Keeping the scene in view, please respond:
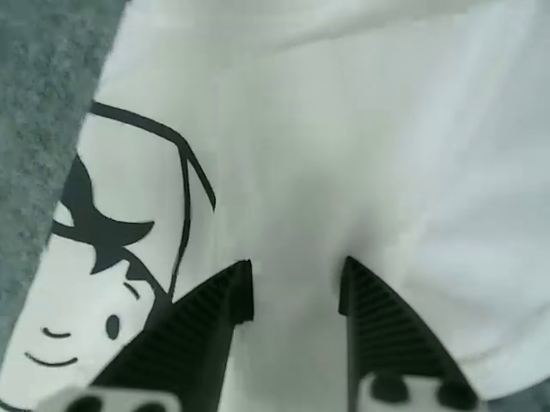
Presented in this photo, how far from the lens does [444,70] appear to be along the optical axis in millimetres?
129

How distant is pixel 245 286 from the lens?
0.12m

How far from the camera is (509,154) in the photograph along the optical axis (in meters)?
0.13

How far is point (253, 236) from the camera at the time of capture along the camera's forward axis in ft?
0.48

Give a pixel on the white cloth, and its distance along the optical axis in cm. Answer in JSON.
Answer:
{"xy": [343, 154], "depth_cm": 13.9}

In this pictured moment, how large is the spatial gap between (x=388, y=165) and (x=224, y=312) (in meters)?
0.07

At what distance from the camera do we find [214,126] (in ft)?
0.49

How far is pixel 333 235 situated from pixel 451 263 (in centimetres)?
4.1

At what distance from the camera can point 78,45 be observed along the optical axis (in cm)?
15.9

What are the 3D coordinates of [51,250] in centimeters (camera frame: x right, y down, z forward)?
(-9.6, 1.9, 16.8)

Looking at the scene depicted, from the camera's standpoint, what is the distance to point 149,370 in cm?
8.5

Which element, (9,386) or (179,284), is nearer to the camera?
(179,284)

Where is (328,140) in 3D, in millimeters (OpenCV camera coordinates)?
(20, -24, 139)

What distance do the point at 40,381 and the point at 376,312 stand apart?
0.515 ft

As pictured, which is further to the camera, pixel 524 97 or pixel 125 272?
pixel 125 272

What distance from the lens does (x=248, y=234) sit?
0.15 meters

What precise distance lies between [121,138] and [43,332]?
0.09m
